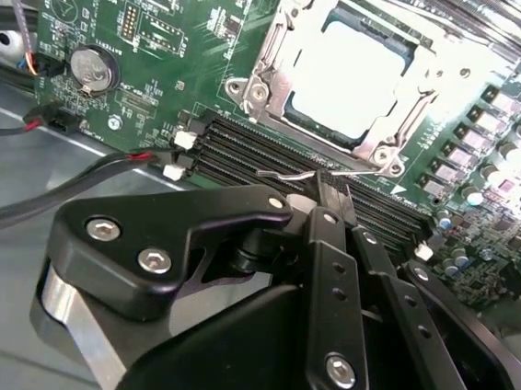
**Question:** how wide would u say the coin battery near [88, 67] is
Use inches. Roughly is fine.
**Answer:** 1 inch.

**Question:** In this picture, how far from the camera is the cpu cover near [265, 68], in inches? Roughly is fine.
**Answer:** 7 inches.

**Question:** Find the real distance, not the image one, between the coin battery near [88, 67] and the cpu cover near [265, 68]. Use inches. Roughly is fine.
**Answer:** 3 inches.

